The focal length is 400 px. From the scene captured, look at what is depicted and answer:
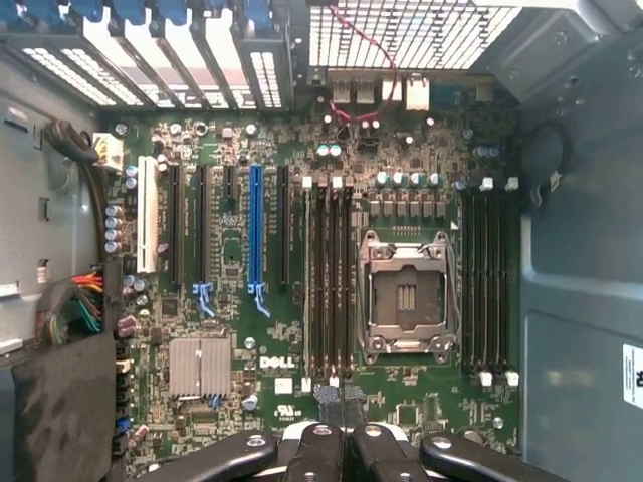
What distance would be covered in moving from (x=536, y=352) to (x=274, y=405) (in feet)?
0.662

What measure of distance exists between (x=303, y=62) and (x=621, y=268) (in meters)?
0.229

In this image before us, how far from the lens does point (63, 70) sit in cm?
23.4

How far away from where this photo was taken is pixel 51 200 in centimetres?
25.1

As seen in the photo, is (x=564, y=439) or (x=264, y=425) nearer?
(x=564, y=439)

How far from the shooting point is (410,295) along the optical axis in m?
0.309

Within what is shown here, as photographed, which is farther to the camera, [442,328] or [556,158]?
[442,328]

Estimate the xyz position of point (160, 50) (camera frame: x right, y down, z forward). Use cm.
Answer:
(-8.8, -10.7, 21.5)

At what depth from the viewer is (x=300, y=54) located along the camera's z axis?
25.5cm

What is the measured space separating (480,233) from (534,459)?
0.572ft

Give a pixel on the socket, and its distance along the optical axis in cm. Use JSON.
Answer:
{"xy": [404, 295], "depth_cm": 30.8}

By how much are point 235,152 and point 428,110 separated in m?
0.148

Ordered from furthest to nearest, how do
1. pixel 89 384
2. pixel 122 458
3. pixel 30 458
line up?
pixel 122 458 → pixel 89 384 → pixel 30 458

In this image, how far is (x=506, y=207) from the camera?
312 millimetres

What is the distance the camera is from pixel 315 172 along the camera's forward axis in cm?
30.9

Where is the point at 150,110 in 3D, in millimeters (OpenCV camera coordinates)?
(-132, -105, 305)

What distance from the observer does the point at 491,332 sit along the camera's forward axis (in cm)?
31.0

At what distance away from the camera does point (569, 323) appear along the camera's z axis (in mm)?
257
